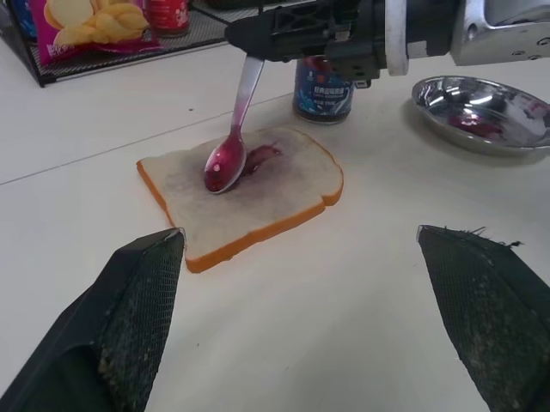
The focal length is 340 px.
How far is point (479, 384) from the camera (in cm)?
7.4
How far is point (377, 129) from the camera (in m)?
0.327
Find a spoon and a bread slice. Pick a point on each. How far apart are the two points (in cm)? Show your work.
Spoon: pixel (224, 166), depth ≈ 22.4 cm
Bread slice: pixel (298, 182), depth ≈ 24.3 cm
Difference in the image plane ≈ 5.1 cm
Depth difference = 24.3 - 22.4 = 1.9 cm
Distance = sqrt(difference in the image plane^2 + depth difference^2) = sqrt(5.1^2 + 1.9^2) = 5.4 cm
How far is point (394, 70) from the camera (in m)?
0.194
